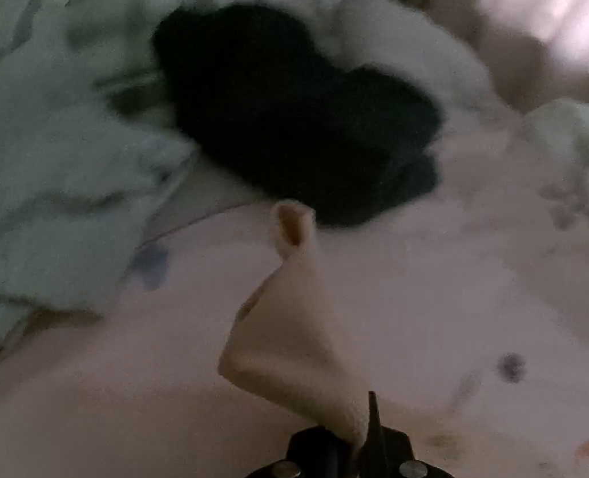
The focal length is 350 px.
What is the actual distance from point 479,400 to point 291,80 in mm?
317

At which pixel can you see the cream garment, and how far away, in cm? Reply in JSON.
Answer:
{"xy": [295, 355], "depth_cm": 8.9}

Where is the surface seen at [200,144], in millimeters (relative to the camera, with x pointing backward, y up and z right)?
(-318, 91, -90)

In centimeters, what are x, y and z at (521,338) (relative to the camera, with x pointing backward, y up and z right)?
(-27.2, -8.7, 21.2)

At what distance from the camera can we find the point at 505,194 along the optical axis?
0.429m

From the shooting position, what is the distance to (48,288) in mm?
164

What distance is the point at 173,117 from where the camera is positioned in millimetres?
320

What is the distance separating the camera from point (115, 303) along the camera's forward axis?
0.625ft

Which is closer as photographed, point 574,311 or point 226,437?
point 226,437

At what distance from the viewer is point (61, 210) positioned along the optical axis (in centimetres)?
18.8

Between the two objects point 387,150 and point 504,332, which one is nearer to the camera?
point 504,332

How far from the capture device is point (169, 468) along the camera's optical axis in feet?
0.432

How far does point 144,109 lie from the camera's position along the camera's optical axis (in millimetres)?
315

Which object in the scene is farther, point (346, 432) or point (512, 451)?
point (512, 451)

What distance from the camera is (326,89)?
0.321m

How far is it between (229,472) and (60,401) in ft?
0.310

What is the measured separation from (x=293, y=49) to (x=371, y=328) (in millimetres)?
282

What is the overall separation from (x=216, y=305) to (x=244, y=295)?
0.021m
